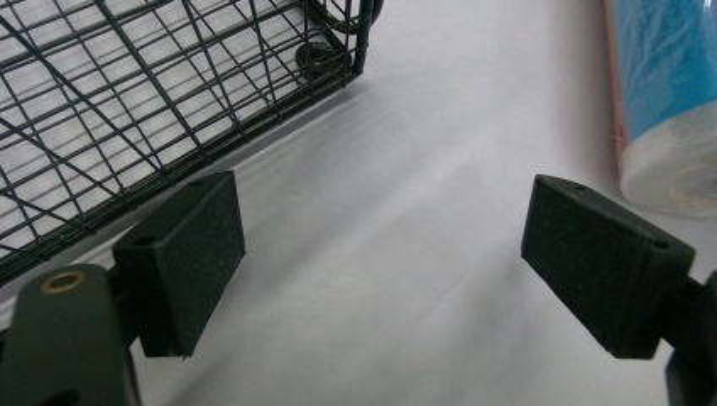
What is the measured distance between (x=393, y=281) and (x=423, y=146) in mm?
49

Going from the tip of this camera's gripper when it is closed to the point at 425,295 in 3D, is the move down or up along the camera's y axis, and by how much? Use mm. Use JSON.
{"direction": "down", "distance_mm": 33}

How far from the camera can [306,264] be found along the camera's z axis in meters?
0.12

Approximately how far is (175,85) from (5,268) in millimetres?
73

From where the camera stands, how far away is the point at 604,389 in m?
0.11

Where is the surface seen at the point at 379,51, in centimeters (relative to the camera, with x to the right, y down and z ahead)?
(0.8, -5.9, 14.1)

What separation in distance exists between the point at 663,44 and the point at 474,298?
0.303 ft

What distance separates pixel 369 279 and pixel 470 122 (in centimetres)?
6.9

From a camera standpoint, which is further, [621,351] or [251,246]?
[251,246]

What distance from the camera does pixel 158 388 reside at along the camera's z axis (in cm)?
10.2

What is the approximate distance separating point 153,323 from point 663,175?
0.14 meters

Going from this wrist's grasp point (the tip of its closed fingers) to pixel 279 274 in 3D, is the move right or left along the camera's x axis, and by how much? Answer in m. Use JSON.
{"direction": "left", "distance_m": 0.029}

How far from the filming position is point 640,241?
6.5 centimetres

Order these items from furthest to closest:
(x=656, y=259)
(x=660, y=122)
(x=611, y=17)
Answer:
1. (x=611, y=17)
2. (x=660, y=122)
3. (x=656, y=259)

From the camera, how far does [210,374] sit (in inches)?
4.07

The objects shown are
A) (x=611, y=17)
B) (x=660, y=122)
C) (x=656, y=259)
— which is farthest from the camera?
(x=611, y=17)

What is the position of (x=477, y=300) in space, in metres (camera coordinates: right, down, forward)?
(0.037, 0.030, 0.115)

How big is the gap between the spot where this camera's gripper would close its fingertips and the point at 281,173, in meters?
0.04

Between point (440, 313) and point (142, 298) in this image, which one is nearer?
point (142, 298)

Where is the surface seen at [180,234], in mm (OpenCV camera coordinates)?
(-35, 6, 71)

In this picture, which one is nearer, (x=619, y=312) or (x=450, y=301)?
(x=619, y=312)

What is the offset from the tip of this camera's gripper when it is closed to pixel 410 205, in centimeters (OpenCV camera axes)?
(1.2, 0.5, 1.5)

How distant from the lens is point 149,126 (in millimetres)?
122

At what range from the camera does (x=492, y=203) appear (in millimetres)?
125

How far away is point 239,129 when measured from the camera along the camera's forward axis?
11.7 cm

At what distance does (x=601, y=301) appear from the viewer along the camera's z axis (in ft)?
0.24

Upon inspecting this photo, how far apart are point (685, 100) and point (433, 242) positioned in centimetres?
7.7
